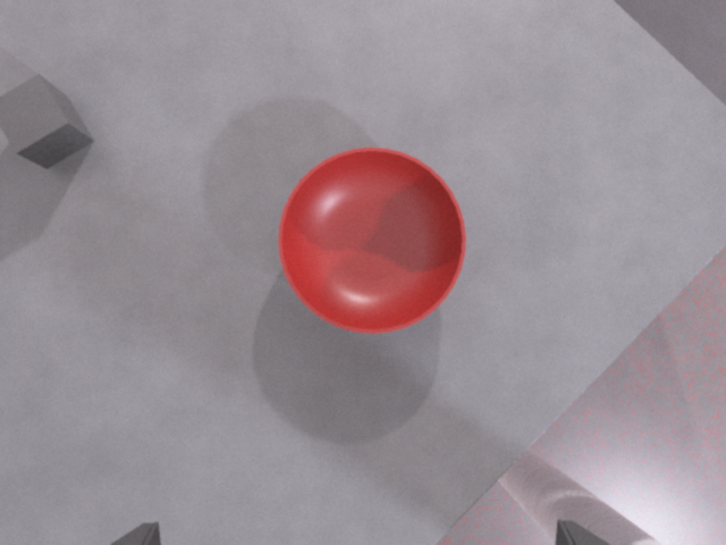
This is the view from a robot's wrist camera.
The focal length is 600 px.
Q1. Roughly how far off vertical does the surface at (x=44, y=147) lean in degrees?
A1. 0°

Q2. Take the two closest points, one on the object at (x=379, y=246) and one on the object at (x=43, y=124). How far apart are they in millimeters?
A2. 185 mm

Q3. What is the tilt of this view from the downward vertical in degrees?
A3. 5°

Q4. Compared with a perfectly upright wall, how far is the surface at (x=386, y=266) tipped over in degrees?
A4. 90°

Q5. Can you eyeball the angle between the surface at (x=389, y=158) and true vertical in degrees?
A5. 19°

